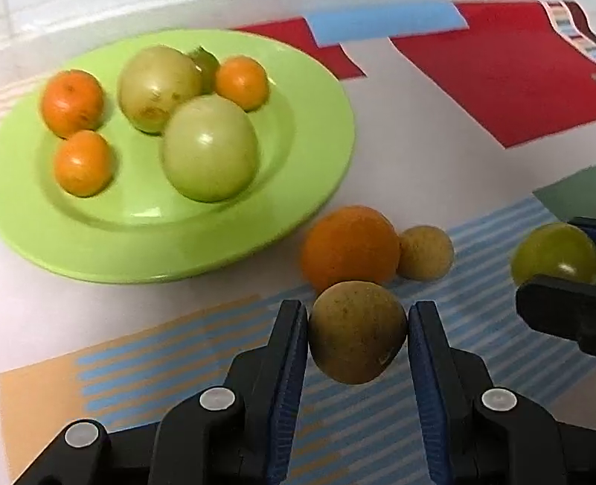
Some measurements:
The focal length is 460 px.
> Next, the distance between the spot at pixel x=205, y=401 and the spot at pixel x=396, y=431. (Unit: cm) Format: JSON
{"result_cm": 10}
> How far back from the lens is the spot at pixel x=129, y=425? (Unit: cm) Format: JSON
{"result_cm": 16}
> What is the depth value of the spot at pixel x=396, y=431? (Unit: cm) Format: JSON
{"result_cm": 16}
